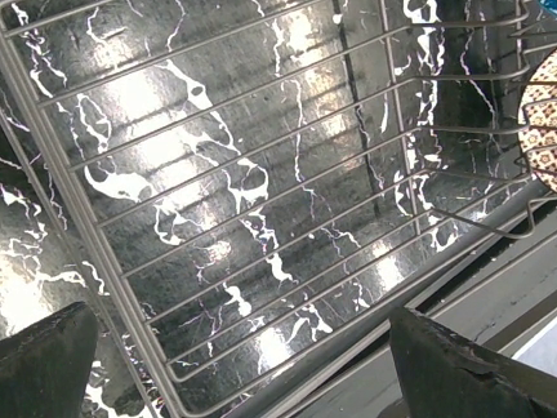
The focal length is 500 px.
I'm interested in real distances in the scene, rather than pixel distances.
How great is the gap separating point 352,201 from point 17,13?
0.729 feet

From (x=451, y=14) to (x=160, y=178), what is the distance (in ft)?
0.735

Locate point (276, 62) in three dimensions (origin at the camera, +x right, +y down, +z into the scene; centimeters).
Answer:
(-0.2, -8.3, 29.3)

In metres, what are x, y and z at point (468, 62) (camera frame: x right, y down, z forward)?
(0.133, -0.102, 0.367)

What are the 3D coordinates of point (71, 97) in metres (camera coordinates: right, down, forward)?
(-0.100, -0.054, 0.242)

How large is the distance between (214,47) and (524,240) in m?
0.329

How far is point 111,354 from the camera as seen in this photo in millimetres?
283

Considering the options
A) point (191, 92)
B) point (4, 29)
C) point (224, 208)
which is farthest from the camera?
point (224, 208)

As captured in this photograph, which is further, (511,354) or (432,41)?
(511,354)

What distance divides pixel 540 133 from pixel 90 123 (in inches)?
12.13

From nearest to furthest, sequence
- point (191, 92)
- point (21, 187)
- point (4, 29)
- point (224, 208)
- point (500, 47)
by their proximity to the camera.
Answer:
point (4, 29), point (21, 187), point (191, 92), point (224, 208), point (500, 47)

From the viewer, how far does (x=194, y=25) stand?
0.264m

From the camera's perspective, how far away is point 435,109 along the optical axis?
36.2cm

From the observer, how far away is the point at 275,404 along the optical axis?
1.182ft

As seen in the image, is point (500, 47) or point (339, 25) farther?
point (500, 47)

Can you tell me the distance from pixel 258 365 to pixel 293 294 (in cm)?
5.5

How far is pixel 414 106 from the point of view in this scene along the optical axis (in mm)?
352

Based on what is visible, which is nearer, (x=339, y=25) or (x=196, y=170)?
(x=196, y=170)

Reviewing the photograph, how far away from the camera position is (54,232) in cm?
25.2

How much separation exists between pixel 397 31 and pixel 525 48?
0.408ft

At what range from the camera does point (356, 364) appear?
0.390m

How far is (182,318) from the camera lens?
0.301m

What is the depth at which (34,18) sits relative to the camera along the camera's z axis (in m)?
0.227
